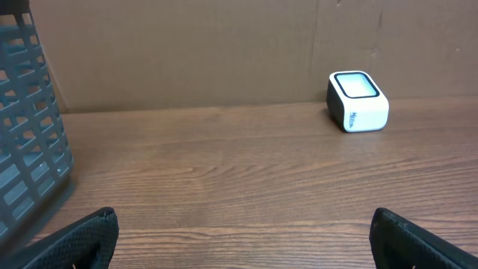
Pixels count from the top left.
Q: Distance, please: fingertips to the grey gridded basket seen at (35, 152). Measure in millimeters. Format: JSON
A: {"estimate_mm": 297}
